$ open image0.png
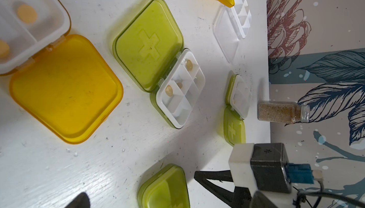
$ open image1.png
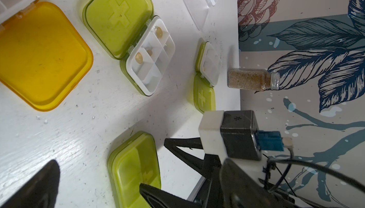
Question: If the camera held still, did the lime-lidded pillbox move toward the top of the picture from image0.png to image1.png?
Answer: yes

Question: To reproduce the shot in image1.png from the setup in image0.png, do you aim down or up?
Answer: down

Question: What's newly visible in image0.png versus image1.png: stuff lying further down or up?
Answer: up

